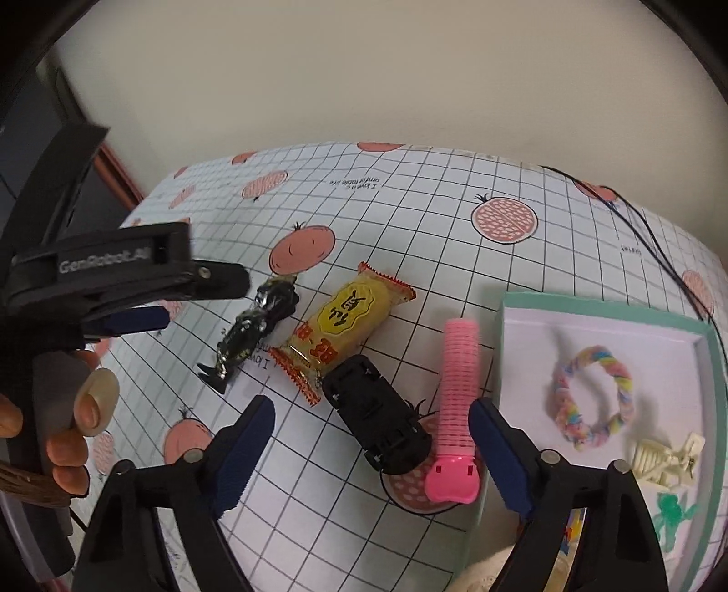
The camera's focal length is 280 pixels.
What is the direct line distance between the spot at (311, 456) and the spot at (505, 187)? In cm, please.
30.6cm.
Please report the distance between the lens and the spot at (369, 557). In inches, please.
5.0in.
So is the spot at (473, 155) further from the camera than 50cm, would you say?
Nope.
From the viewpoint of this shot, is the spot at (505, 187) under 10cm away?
Nope.
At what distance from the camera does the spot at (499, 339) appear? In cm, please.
15.3cm.
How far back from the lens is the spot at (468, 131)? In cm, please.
30.5cm.
